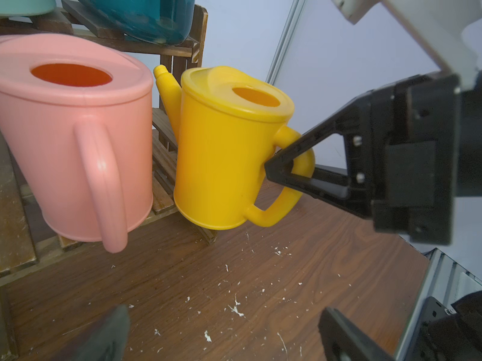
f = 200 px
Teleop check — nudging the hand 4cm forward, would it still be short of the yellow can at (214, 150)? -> Yep
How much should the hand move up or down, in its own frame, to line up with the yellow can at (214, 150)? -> Up by 4.4cm
